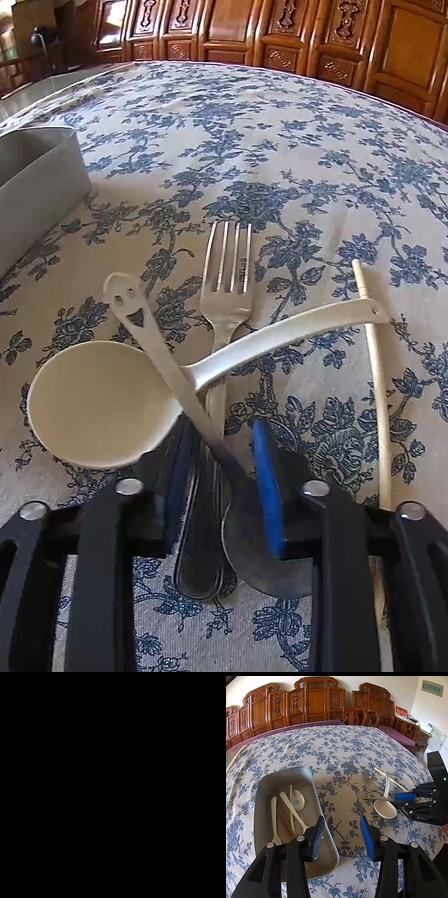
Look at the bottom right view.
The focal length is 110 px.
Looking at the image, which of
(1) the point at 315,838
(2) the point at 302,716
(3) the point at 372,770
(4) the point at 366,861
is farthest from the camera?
(2) the point at 302,716

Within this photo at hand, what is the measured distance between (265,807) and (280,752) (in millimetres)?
263

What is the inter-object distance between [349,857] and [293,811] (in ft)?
0.449

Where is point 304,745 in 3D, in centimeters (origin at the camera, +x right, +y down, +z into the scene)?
(-13.4, -17.1, 39.6)

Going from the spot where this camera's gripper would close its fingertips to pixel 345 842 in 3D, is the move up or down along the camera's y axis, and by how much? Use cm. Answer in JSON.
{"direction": "down", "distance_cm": 5.8}

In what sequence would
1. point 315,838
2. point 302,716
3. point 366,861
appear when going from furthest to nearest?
point 302,716, point 366,861, point 315,838

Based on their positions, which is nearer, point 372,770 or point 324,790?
point 324,790

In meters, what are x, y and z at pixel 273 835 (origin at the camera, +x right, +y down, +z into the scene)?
(-0.128, 0.093, 0.165)

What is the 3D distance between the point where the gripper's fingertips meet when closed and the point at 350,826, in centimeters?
7.6

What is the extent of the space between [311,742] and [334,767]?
0.671 ft

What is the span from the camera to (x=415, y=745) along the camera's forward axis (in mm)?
963

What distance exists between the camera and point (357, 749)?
39.6 centimetres

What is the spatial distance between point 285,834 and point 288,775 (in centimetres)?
12.9

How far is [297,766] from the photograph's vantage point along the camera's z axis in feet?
1.002

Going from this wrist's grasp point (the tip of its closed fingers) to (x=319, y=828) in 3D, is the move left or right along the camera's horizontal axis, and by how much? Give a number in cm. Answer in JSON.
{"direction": "left", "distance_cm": 2.4}

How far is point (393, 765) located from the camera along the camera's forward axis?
34.7 centimetres

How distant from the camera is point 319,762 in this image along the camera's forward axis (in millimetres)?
322

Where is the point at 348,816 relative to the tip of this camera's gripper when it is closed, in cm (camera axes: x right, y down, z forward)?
(1.6, 1.9, 7.9)

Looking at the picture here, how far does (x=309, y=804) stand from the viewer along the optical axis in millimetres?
218

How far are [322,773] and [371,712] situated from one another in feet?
2.819

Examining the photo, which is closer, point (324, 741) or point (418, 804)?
point (418, 804)

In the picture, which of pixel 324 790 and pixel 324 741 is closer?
pixel 324 790

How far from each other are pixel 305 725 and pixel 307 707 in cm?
27.4

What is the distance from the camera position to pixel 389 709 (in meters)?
1.123

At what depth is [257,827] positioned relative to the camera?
0.131 metres

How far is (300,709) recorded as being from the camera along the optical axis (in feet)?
3.033

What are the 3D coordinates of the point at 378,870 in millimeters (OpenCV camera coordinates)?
(72, 149, 133)
